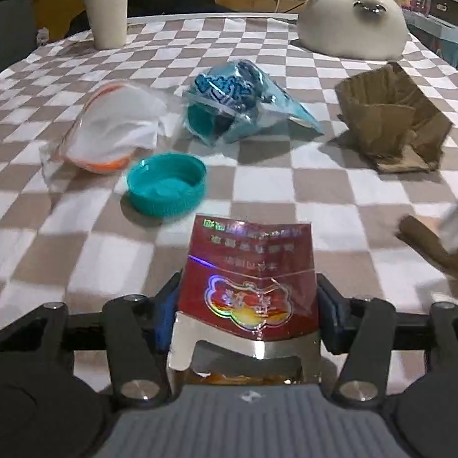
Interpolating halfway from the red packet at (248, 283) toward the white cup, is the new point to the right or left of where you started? Left
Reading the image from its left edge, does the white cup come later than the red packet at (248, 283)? No
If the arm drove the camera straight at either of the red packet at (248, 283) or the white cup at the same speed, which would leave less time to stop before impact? The red packet
